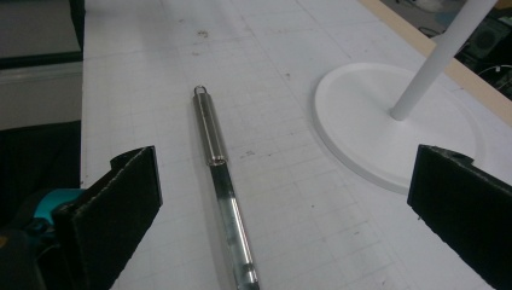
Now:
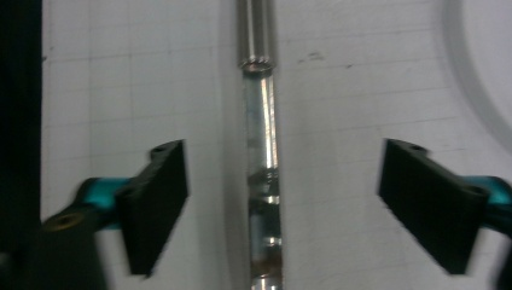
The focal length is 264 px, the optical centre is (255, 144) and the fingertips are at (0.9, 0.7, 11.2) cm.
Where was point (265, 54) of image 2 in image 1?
[220, 154]
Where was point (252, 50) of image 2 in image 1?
[213, 153]
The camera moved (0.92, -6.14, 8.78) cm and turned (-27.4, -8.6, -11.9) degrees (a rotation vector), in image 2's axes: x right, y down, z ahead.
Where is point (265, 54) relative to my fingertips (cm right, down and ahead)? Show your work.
In image 1: (220, 154)
Lens distortion: small
With the camera's turn undone = (220, 154) rotated by (27.4, 8.6, 11.9) degrees = (272, 17)
Shift in y = 17 - 54 = -37 px
Pixels from centre = 17 - 144 = -127 px
Depth = (focal length * move down - pixels from centre * move ahead) / shift = (264 * (-6.14) - (-127) * 8.78) / (-37) = (-1620.96 - (-1115.06)) / (-37) = -505.9 / (-37) = 13.7 cm
Right of the camera = (x - centre x) * depth / focal length = (265 - 255) * 13.7 / 264 = 0.5 cm
Down from the camera = (y - centre y) * depth / focal length = (54 - 144) * 13.7 / 264 = -4.7 cm
From the fingertips = (right, down, depth) - fingertips = (0.5, -4.7, 13.7) - (0.9, 0.7, 11.2) = (-0.4, -5.4, 2.5) cm
Between the fingers? no
